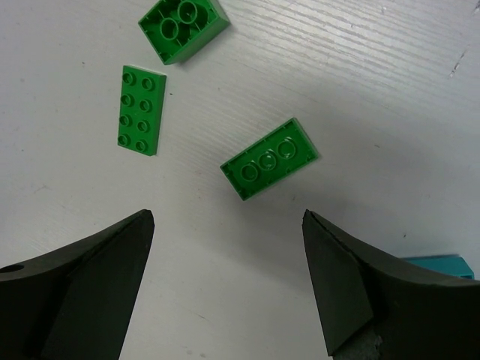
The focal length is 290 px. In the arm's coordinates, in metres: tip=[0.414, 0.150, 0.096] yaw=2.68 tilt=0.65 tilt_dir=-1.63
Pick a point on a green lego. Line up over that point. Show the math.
Green lego: at (270, 158)
Where the gripper would land: (259, 179)
Error right in the image: about 0.007 m
Error up in the image: about 0.016 m
Image right, in the arm's axes = (cos(yaw), sin(yaw)) = (cos(2.68), sin(2.68)) = (-0.895, 0.445)
Image up, in the arm's axes = (-sin(yaw), cos(yaw)) = (-0.445, -0.895)
Move = error right * image right + error up * image up = 0.007 * (-0.895, 0.445) + 0.016 * (-0.445, -0.895) = (-0.013, -0.011) m
New position = tip + move = (0.414, 0.150) + (-0.013, -0.011) = (0.401, 0.139) m
Distance to move = sqrt((-0.013)^2 + (-0.011)^2) = 0.017 m
Lined up before the move (within 0.02 m)? 0.017 < 0.02, so yes
